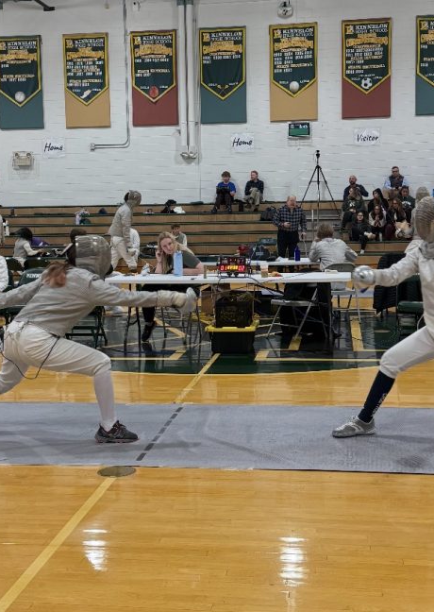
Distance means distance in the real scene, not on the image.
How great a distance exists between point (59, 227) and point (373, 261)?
25.3 feet

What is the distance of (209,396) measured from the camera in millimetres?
6033

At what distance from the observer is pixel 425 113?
15.6 meters

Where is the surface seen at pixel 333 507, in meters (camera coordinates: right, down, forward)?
(0.63, 1.06, 3.72)

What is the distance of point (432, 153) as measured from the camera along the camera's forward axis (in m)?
15.7

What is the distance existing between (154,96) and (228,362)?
11.2 m

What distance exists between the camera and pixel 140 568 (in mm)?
3238

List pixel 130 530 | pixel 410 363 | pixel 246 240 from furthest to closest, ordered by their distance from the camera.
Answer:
pixel 246 240, pixel 410 363, pixel 130 530

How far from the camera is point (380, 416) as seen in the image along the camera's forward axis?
17.2 ft

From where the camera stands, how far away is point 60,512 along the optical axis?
3.86 metres

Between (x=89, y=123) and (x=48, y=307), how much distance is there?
1356 centimetres

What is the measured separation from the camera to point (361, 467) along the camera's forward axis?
166 inches

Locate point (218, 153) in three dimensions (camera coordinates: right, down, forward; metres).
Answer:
(0.04, -3.83, 16.83)

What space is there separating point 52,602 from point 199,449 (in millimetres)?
1819

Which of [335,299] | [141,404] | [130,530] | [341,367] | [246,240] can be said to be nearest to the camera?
[130,530]

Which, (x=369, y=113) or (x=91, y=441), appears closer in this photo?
(x=91, y=441)

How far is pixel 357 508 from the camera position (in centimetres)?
370

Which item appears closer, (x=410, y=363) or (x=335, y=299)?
(x=410, y=363)

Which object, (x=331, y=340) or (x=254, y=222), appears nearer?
(x=331, y=340)

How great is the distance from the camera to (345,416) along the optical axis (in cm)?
522

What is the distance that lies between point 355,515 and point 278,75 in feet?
47.2

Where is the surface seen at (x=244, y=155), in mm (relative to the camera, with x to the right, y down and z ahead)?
(698, -3769, 16724)

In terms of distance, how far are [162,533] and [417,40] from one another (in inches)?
590
